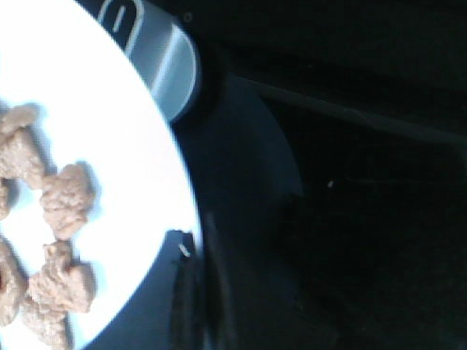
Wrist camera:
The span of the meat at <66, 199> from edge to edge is 0.016 meters.
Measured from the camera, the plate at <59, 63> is 0.136 meters away.
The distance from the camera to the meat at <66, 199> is 0.141 meters.
